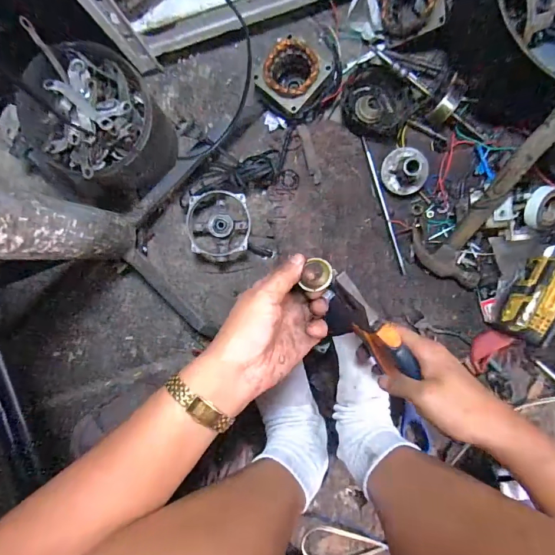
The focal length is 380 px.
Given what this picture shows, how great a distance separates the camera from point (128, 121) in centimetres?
41.6

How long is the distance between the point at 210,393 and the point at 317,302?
11.5 centimetres

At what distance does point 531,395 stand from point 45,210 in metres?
0.610

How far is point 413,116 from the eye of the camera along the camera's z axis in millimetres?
491

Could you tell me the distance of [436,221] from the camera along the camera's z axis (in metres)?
0.510

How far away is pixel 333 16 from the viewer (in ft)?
1.659

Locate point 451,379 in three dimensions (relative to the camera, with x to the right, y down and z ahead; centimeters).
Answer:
(14.2, 8.3, 31.6)

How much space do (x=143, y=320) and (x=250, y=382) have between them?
1.029 ft

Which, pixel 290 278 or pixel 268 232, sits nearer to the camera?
pixel 290 278

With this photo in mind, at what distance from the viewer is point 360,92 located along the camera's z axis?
49.8 centimetres

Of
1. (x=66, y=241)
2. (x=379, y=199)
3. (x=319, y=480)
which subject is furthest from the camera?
(x=379, y=199)

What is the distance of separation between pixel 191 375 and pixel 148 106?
285mm

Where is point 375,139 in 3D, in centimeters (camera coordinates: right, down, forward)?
(12.8, -18.0, 50.3)

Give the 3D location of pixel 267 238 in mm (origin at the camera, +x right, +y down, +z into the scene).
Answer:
(-14, -53, 533)

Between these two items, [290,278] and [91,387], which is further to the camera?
[91,387]

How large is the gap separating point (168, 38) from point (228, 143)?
0.460 ft

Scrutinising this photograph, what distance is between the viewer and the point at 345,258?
522 millimetres

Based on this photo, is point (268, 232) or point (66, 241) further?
point (268, 232)

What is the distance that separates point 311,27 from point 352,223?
26.9 cm

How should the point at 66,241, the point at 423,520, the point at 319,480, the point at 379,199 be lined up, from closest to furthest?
the point at 423,520, the point at 66,241, the point at 319,480, the point at 379,199

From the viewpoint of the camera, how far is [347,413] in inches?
17.64

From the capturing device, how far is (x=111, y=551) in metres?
0.221

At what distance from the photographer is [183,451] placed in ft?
0.931
